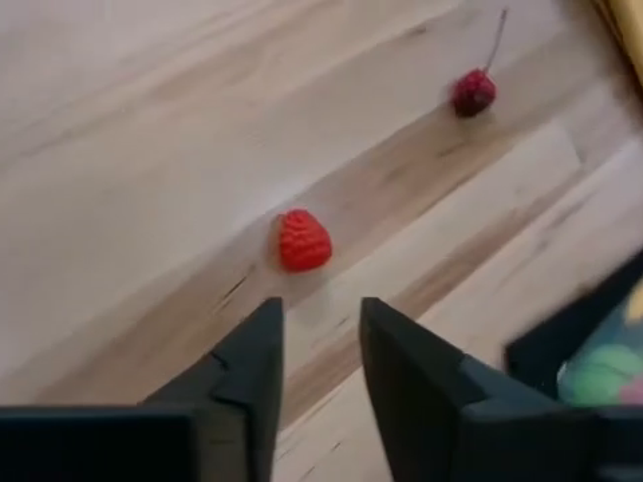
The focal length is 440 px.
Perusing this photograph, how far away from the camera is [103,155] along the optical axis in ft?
0.57

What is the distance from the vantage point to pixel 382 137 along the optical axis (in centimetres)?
23.2

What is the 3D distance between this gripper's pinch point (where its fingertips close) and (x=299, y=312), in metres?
0.10

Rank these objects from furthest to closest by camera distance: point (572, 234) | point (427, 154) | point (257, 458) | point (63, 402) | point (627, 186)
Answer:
1. point (627, 186)
2. point (572, 234)
3. point (427, 154)
4. point (63, 402)
5. point (257, 458)

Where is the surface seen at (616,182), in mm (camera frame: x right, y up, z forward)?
(201, 40, 309)

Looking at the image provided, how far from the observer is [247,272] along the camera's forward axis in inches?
7.78

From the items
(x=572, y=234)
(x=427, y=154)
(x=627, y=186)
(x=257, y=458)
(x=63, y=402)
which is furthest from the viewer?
(x=627, y=186)

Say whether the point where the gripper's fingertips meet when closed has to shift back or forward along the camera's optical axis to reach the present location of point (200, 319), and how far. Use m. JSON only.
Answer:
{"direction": "forward", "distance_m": 0.078}

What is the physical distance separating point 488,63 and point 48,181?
0.807ft

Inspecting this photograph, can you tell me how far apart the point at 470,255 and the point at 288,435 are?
140mm

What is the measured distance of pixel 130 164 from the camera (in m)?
0.18

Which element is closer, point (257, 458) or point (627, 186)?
point (257, 458)

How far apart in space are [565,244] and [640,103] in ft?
0.43

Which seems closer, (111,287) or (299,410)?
(111,287)

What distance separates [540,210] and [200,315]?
0.705 ft

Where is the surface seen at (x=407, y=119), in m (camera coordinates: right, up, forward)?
(0.046, 0.066, 0.240)

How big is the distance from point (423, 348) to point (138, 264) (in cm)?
13.8

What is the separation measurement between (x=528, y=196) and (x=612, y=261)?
8.5 centimetres

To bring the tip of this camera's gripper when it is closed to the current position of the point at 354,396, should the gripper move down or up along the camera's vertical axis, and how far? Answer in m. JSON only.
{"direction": "down", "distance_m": 0.058}

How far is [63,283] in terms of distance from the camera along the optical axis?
16.5cm

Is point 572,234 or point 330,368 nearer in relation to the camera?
point 330,368

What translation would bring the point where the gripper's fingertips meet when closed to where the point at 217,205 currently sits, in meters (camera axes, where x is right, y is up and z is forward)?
(-0.049, 0.036, 0.084)

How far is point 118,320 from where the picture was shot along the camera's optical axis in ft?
0.57

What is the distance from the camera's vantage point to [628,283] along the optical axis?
297mm

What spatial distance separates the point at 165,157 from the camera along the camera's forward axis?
185 mm

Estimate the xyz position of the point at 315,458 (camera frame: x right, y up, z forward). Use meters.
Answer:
(-0.003, -0.104, 0.207)

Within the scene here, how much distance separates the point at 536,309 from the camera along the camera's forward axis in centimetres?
27.1
